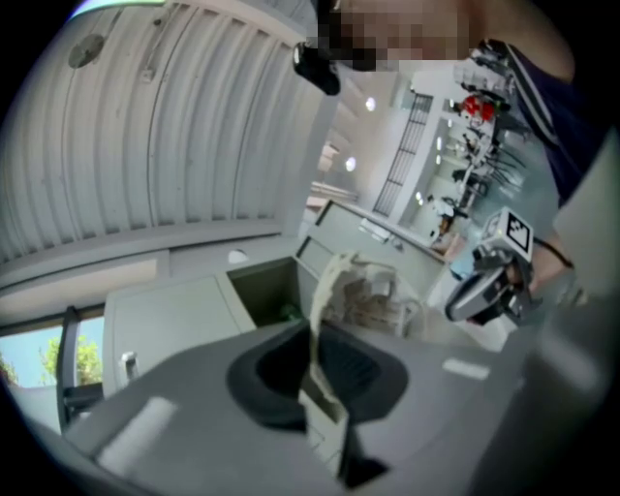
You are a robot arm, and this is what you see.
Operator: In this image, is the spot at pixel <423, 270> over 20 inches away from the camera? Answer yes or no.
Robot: no
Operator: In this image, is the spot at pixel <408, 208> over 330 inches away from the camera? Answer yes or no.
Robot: no
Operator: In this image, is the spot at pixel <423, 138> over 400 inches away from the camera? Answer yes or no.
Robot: no
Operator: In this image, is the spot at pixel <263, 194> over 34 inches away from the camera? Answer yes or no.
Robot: yes
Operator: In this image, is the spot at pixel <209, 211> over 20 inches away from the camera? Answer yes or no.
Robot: yes
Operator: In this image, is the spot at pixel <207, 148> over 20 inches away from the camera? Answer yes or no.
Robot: yes
